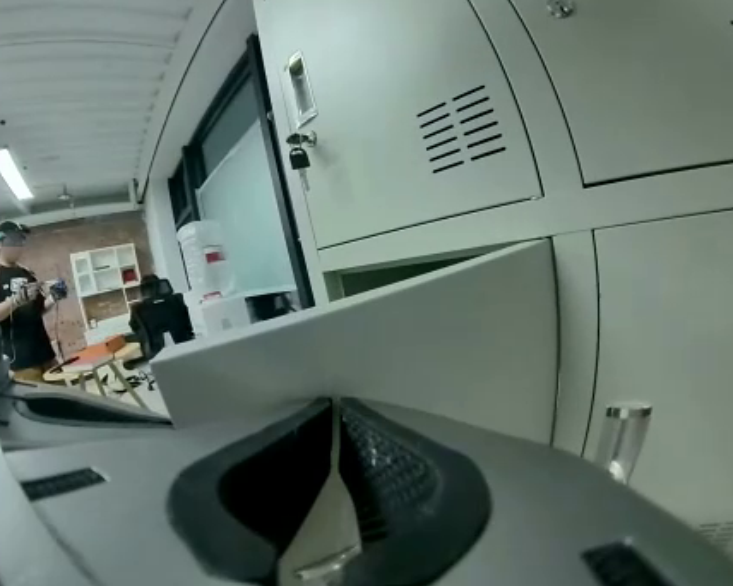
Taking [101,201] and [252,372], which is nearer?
[252,372]

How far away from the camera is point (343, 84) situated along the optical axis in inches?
9.29

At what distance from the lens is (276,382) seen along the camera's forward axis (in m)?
0.111

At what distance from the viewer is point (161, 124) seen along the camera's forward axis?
5.696 ft

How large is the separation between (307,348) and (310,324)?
0.036 feet

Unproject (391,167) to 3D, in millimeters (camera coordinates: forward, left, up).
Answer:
(237, -26, 123)

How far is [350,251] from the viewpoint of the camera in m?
0.298

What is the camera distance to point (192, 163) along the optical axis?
224.5cm

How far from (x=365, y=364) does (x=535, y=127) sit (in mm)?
203

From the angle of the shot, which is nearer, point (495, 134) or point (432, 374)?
point (432, 374)

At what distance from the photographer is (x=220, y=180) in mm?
1943

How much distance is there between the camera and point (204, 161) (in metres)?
2.209

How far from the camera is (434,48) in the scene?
0.172 metres

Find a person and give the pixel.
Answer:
(14,290)

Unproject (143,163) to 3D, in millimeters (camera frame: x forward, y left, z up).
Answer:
(2382, 2879, 1648)

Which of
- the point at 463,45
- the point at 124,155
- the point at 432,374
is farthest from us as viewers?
the point at 124,155

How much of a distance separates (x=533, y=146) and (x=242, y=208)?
2027mm

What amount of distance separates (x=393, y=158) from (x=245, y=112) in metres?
2.043
